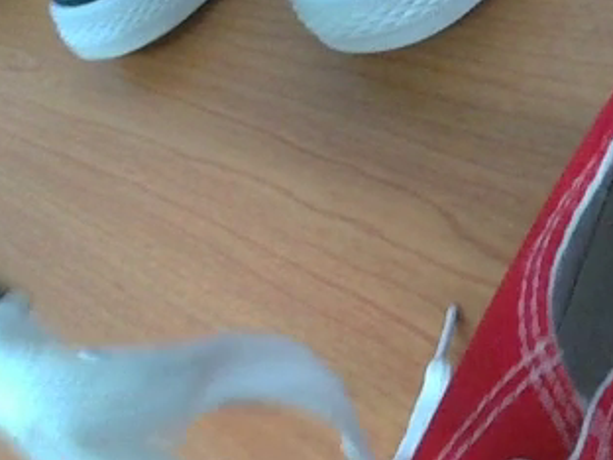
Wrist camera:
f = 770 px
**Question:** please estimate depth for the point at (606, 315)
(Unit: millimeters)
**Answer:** 128

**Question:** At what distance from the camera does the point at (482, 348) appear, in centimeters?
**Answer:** 13.0

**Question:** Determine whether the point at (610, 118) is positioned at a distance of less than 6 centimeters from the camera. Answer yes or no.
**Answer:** no

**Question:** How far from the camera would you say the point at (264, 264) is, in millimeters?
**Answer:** 245

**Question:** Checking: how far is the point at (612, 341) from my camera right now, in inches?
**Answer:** 4.9

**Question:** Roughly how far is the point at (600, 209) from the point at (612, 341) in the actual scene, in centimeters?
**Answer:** 2.2

